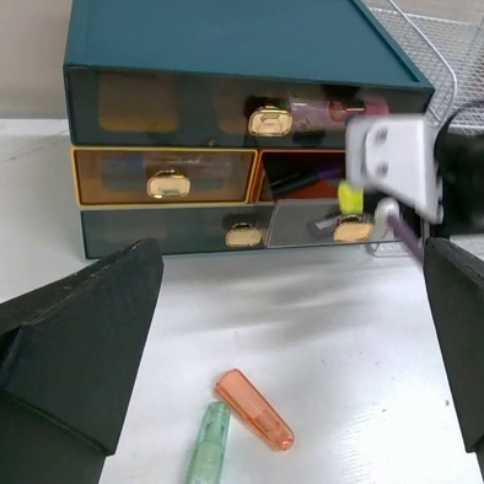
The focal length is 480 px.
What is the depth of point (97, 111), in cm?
38.4
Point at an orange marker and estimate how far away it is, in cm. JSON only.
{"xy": [240, 394], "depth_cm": 42.4}
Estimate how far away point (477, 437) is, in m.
0.10
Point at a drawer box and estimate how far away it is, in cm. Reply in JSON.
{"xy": [183, 59], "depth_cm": 39.5}
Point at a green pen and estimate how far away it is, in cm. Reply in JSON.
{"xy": [204, 462], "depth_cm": 37.7}
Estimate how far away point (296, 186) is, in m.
0.52
